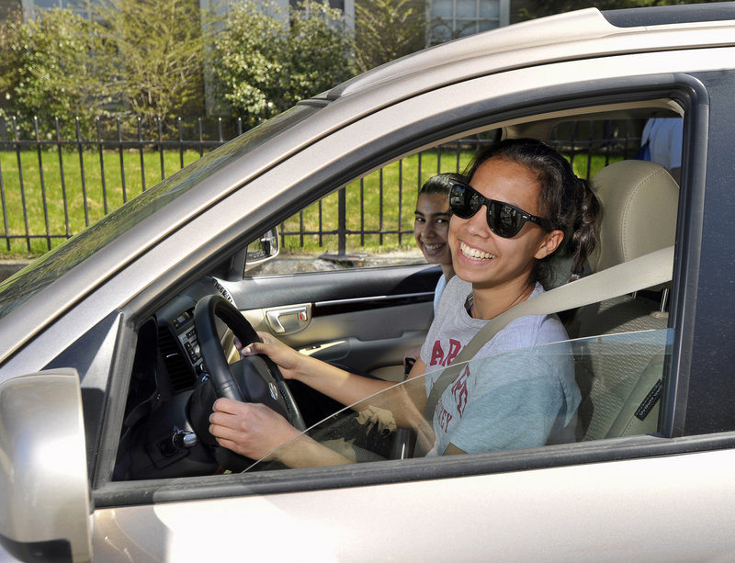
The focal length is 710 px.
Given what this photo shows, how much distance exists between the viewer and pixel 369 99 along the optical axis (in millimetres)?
1199

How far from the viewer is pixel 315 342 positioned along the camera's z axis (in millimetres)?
3197

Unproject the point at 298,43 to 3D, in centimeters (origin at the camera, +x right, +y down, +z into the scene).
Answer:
(-100, -344, 1029)

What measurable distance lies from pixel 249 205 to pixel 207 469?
73 cm

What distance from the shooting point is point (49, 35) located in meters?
10.3

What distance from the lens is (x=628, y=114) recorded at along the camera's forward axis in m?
1.98

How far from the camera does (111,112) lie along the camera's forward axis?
10.6m

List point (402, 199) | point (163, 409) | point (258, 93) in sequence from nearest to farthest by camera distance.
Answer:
point (163, 409)
point (402, 199)
point (258, 93)

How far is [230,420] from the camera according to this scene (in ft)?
4.77

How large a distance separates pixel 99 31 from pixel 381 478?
10813 mm

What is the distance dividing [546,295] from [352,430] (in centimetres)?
56

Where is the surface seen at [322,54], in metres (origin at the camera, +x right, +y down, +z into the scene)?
(-0.66, -3.29, 10.31)

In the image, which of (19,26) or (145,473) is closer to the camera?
(145,473)

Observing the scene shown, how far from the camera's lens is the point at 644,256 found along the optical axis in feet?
4.78

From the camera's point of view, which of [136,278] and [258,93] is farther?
[258,93]

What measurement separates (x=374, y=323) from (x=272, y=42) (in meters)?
8.12

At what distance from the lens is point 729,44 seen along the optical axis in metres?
1.17

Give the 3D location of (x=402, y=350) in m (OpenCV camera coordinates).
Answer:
(0.15, 0.30, 3.08)

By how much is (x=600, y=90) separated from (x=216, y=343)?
1003 mm

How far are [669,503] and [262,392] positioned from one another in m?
0.92

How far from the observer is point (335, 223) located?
286 inches

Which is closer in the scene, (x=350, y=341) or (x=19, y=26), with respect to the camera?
(x=350, y=341)

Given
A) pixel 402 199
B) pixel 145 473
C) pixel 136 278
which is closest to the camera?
pixel 136 278
